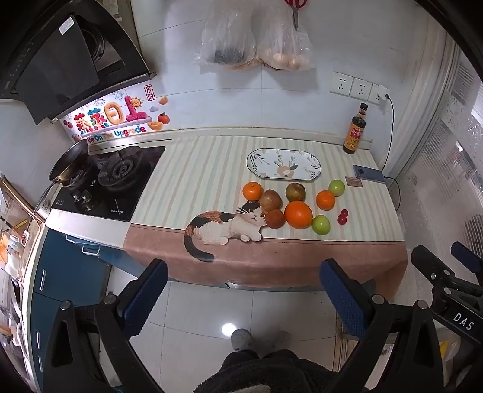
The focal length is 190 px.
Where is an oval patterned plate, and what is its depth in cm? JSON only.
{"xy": [279, 164], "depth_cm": 66.9}
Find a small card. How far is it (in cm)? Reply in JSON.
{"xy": [353, 182], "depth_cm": 62.3}
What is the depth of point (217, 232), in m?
0.545
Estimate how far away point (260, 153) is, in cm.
69.1
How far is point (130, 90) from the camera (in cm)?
56.6
